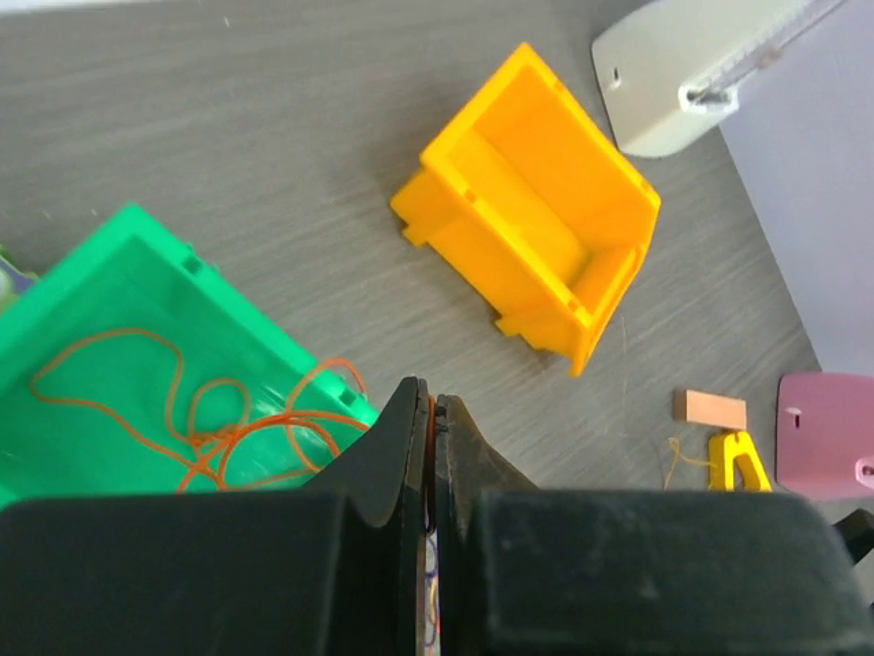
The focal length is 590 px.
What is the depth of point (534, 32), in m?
0.486
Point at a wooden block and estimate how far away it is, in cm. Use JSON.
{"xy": [698, 409], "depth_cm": 48.1}
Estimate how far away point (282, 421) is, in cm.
31.5
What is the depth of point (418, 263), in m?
0.394
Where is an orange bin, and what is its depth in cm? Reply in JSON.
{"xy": [530, 204], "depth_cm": 44.5}
